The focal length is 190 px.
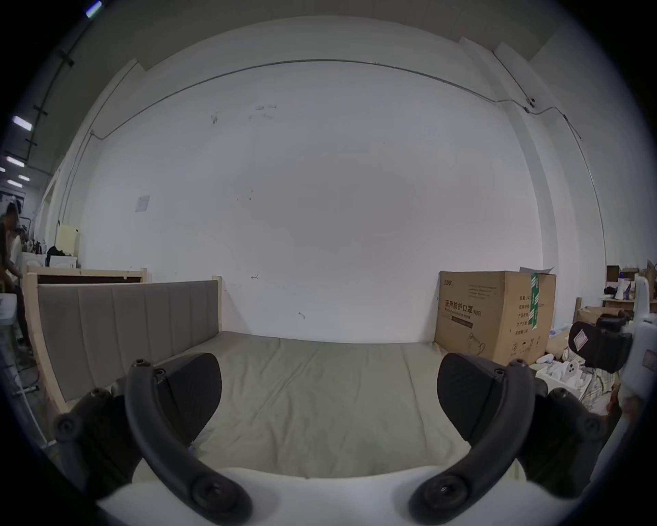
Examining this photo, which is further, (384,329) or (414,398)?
(384,329)

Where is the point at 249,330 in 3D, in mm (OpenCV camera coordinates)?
(-537, 453, 1210)

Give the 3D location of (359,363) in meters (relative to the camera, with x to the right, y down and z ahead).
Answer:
(0.151, 0.495, 0.876)

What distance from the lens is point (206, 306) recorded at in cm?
101.3

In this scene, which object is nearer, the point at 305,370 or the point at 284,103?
the point at 305,370

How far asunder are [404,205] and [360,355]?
100.3cm

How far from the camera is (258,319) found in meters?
1.214

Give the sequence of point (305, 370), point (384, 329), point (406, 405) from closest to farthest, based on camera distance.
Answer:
point (406, 405)
point (305, 370)
point (384, 329)

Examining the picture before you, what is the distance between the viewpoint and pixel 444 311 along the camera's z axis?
111.1cm

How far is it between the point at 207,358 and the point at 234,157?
1650 millimetres

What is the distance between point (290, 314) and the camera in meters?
1.215

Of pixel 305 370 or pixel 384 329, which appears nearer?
pixel 305 370

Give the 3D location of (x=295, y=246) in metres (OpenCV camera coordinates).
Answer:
(-0.212, -0.115, 1.238)

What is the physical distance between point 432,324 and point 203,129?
2562 millimetres

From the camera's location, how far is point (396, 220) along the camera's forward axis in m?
1.239

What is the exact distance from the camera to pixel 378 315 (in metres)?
1.210

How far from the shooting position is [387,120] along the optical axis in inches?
50.40

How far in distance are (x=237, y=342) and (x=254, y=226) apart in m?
0.756

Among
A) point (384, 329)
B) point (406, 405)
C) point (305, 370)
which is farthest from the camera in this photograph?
point (384, 329)

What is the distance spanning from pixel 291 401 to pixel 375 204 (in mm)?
1195

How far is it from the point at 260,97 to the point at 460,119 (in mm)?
1944

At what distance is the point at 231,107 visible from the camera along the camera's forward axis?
1309mm

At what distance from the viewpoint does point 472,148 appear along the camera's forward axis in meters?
1.263
